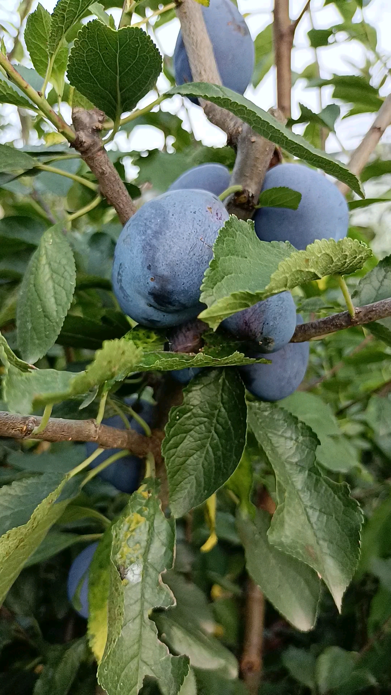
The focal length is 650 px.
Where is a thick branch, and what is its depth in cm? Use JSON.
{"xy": [100, 160], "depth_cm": 19.6}
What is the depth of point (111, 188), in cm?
20.5
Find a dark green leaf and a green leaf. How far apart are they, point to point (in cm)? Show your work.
Dark green leaf: at (204, 438), depth ~ 21.7 cm
Green leaf: at (307, 500), depth ~ 21.5 cm
Gap in the image plane ~ 4.0 cm
Depth gap = 21.7 - 21.5 = 0.2 cm
Distance = sqrt(gap in the image plane**2 + depth gap**2) = sqrt(4.0**2 + 0.2**2) = 4.0 cm
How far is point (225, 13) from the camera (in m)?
0.26
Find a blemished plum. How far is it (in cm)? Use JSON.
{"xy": [167, 257], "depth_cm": 19.3}
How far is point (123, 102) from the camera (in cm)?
19.9
